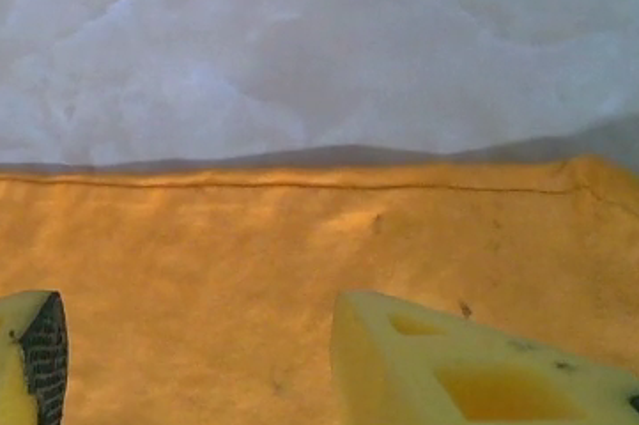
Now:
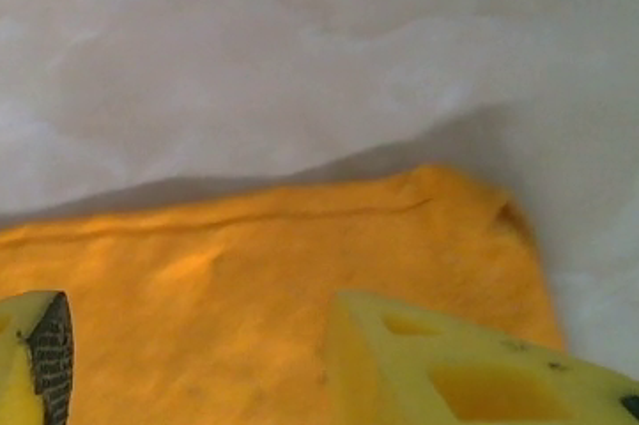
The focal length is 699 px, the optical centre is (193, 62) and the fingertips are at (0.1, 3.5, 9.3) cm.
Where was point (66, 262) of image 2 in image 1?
[240, 206]
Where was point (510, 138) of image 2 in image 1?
out of view
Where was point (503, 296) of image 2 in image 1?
[637, 279]
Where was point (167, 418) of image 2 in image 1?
[312, 351]
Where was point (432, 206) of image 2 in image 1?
[582, 193]
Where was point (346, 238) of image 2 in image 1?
[500, 212]
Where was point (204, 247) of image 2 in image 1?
[369, 205]
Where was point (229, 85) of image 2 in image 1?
[408, 71]
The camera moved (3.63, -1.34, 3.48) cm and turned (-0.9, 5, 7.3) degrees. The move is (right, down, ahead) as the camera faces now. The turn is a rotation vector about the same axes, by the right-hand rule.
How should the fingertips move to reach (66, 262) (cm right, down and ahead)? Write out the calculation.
In image 1: (240, 206)
Lens distortion: small
With the camera's turn undone = (240, 206) rotated by (0.9, -5, -7.3) degrees = (196, 191)
Parallax in x = 196 - 66 = 130 px
Pixels from centre = 196 - 193 = 3 px
Depth = (focal length * move right - pixels from centre * move ahead) / parallax = (699 * 3.63 - 3 * 3.48) / 130 = (2537.37 - 10.44) / 130 = 2526.93 / 130 = 19.4 cm
Right of the camera = (x - centre x) * depth / focal length = (66 - 193) * 19.4 / 699 = -3.5 cm
Down from the camera = (y - centre y) * depth / focal length = (262 - 62) * 19.4 / 699 = 5.6 cm
Offset = (right, down, depth) - fingertips = (-3.5, 5.6, 19.4) - (0.1, 3.5, 9.3) = (-3.6, 2.1, 10.1) cm
Between the fingers? no
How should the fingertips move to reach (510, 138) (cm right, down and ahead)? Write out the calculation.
In image 1: out of view, so can't triangulate
Depth by eye ≈ 15.6 cm
Right of the camera = (x - centre x) * depth / focal length = (510 - 193) * 15.6 / 699 = 7.1 cm
Down from the camera = (y - centre y) * depth / focal length = (138 - 62) * 15.6 / 699 = 1.7 cm
Offset = (right, down, depth) - fingertips = (7.1, 1.7, 15.6) - (0.1, 3.5, 9.3) = (7.0, -1.8, 6.3) cm
Between the fingers? no
